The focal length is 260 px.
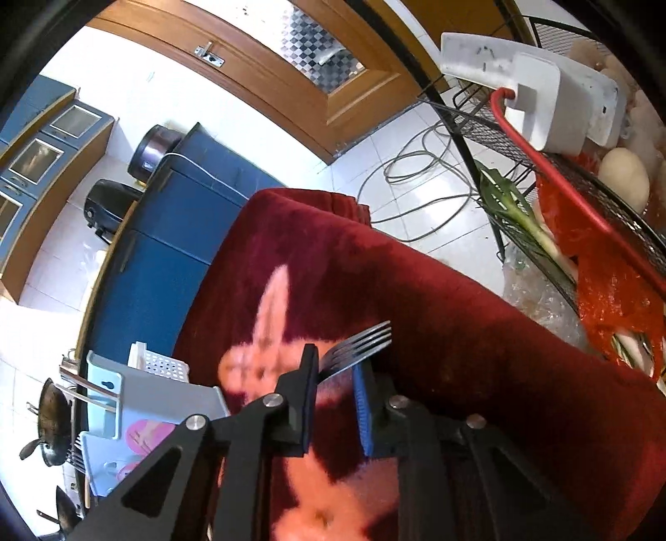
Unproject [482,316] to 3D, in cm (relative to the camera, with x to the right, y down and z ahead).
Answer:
(6.0, 1.1, 9.0)

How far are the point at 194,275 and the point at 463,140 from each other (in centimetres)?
90.6

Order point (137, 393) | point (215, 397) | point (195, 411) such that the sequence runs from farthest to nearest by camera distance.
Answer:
point (215, 397)
point (195, 411)
point (137, 393)

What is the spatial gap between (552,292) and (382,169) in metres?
0.944

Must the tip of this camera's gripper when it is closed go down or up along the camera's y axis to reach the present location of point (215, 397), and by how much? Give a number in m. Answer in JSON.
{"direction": "down", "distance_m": 0.071}

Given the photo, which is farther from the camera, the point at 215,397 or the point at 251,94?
the point at 251,94

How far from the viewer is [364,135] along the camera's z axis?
4.092 feet

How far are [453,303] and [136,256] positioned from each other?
92.4 cm

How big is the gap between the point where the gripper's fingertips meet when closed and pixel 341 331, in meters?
0.017

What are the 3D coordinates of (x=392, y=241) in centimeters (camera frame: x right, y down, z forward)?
(3.5, -2.8, 14.8)

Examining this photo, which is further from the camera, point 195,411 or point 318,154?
point 318,154

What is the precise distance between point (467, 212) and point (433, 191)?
0.177 m

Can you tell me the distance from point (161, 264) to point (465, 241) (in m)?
1.004

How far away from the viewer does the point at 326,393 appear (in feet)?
0.415

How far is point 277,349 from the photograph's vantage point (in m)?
0.178

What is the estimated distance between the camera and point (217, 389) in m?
0.228

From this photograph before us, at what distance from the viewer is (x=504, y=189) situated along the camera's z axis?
0.309 meters

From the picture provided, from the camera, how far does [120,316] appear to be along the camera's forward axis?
56.9 cm

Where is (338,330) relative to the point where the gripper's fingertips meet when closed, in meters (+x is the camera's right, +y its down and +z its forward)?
(0.001, -0.013, 0.012)

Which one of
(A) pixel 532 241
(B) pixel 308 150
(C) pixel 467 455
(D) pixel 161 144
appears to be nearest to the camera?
(C) pixel 467 455

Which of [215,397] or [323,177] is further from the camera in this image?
[323,177]

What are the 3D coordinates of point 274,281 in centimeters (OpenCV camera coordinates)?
(-5.1, -0.6, 21.4)

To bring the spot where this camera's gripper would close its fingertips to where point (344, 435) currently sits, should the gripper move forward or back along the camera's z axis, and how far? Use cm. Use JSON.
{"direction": "back", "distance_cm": 2.2}

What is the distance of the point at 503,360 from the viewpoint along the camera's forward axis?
0.247 ft

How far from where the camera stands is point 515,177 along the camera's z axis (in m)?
0.598

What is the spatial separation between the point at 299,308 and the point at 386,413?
0.111m

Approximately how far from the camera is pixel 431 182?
0.849 meters
